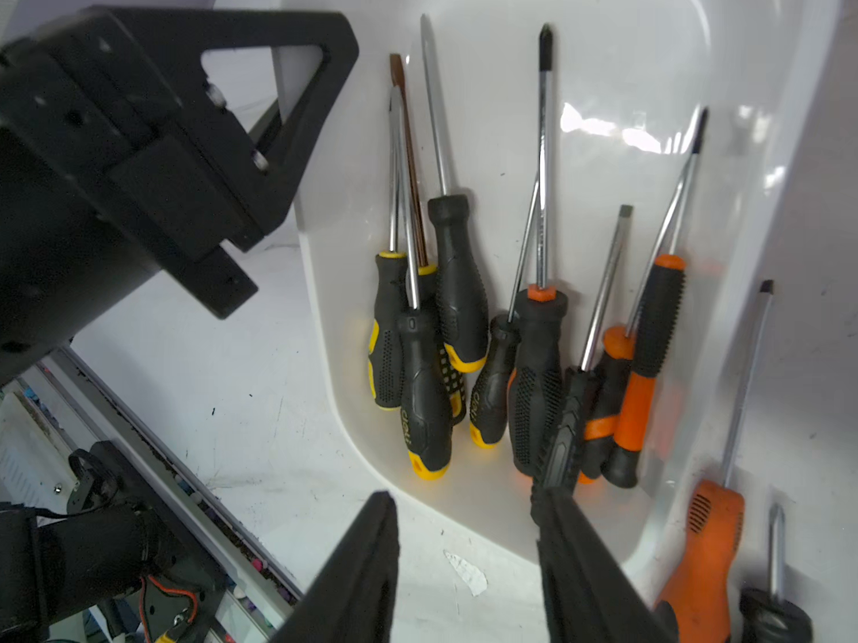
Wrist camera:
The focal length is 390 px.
> On which side of the black-handled screwdriver seen at (557, 469) do the gripper's jaws appear in the photo, left or right?
left
> Judging by the camera view, is the large screwdriver seen at (461, 294) farther away than 7.9 centimeters from the gripper's fingertips, straight-line? (yes/no)
Yes
> Which way does the large screwdriver seen at (461, 294) have to go in the picture to reach the black-handled screwdriver seen at (557, 469)? Up or down?
down
